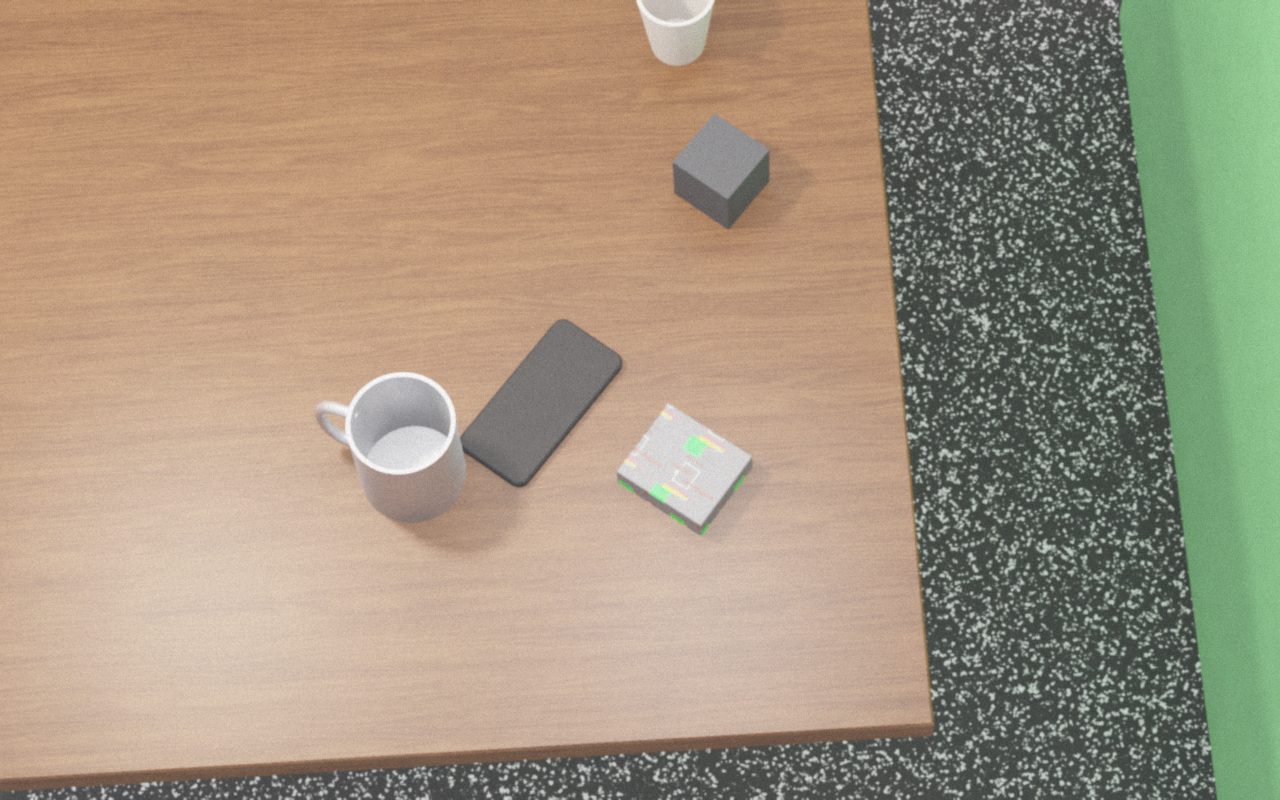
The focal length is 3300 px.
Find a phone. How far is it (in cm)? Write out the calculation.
Pixel: (540, 403)
Edges: (487, 468), (593, 338)
Span in the image = √((593 − 487)² + (468 − 338)²) = 168 px
Real span ≈ 14.2 cm
Distance = focal length × real span ÷ span in the image = 3300 × 14.2 ÷ 168 = 278.9 cm
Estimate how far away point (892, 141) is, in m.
3.667
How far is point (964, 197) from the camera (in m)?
3.636
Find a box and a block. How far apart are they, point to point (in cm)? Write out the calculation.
Box: pixel (684, 469), depth ≈ 265.4 cm
Block: pixel (721, 171), depth ≈ 272.3 cm
Gap in the image plane ≈ 24.7 cm
Depth gap = 272.3 − 265.4 = 6.9 cm
Distance = √(gap in the image plane² + depth gap²) = √(24.7² + 6.9²) = 25.6 cm
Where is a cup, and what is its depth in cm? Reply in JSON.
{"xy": [676, 28], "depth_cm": 275.2}
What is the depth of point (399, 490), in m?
2.606
